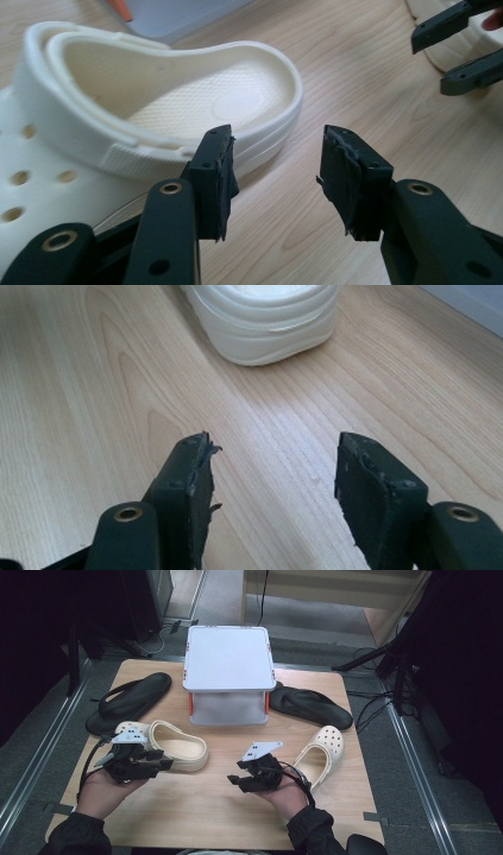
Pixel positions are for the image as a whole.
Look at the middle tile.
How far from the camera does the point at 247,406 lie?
200mm

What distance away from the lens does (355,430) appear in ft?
0.606

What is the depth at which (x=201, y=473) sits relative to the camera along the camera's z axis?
8.0cm

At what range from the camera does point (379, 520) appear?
0.247 feet

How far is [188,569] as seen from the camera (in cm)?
7.4

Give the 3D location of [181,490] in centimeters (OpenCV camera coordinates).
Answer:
(-1.5, 1.4, 7.0)

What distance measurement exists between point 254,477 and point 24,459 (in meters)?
0.144

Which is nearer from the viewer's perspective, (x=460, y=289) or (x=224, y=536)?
(x=224, y=536)

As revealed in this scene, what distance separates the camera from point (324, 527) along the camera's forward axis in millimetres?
160

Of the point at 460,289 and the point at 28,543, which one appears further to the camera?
the point at 460,289

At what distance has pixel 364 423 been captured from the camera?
186mm

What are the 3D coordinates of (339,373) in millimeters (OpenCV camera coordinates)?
(55, -34, 205)

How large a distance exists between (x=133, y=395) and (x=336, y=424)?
0.427 feet

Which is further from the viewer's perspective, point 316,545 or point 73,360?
point 73,360

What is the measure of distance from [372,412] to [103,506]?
0.161m

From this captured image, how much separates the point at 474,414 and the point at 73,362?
262 mm

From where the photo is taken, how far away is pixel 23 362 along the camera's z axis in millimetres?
240
